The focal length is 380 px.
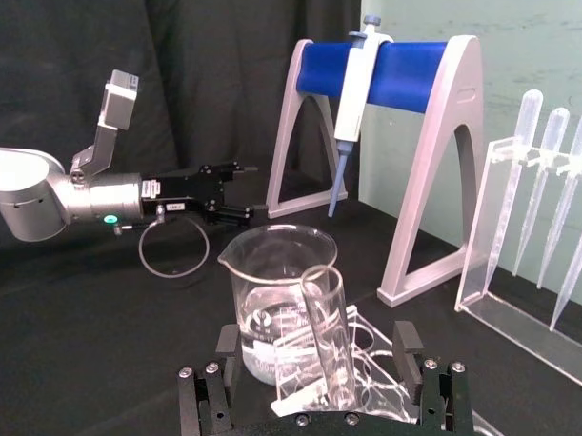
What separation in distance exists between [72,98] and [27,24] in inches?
5.32

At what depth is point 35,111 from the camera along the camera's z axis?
707 mm

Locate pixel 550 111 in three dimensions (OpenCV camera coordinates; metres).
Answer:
(0.452, -0.185, 0.651)

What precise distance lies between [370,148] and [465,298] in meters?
0.693

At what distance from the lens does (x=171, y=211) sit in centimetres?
45.2

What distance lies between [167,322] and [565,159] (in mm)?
413

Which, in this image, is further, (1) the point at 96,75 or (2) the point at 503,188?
(1) the point at 96,75

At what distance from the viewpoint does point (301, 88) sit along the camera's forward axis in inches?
22.26

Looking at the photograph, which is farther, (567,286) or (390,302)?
(390,302)

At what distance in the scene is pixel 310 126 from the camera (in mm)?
987

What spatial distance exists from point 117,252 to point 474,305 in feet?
1.573

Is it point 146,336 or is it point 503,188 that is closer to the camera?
point 503,188

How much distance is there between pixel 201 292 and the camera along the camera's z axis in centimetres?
46.0

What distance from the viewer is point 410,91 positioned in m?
0.394

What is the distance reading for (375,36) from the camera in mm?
415

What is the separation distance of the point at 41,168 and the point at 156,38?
0.482 meters

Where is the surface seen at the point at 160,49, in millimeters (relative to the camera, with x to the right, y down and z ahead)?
(-273, -354, 778)

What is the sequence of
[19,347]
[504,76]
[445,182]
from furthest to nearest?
[445,182], [504,76], [19,347]

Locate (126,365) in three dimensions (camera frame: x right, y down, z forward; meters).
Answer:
(-0.162, 0.145, 0.366)

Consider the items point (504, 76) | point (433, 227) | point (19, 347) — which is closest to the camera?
point (19, 347)

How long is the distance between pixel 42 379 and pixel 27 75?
58.3cm

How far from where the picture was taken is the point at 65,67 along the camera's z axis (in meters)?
0.700

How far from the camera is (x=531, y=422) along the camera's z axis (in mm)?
296
